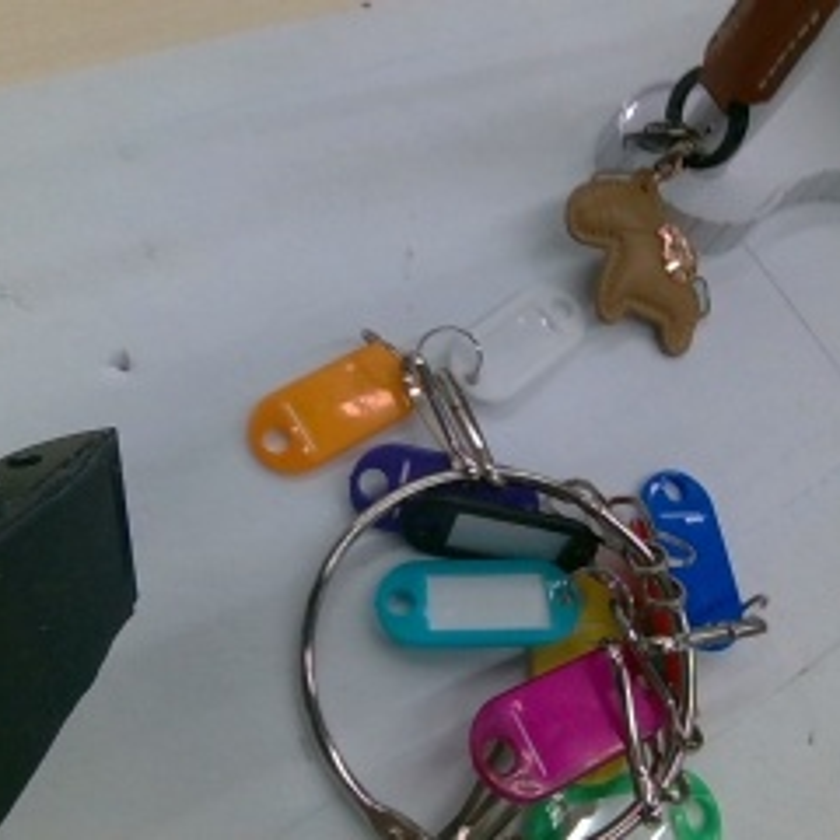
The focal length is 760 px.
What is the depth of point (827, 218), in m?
0.260
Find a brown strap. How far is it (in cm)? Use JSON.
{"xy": [754, 64], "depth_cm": 18.5}
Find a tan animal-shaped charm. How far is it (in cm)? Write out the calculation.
Pixel: (649, 288)
Opposite edges: (609, 176), (671, 354)
Size in pixels = √((671 - 609)² + (354 - 176)²) = 188 px
True size ≈ 5.5 cm
Depth = focal length × true size / size in pixels = 760 × 5.5 / 188 = 22.2 cm
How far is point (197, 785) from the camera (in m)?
0.157
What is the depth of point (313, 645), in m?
0.170
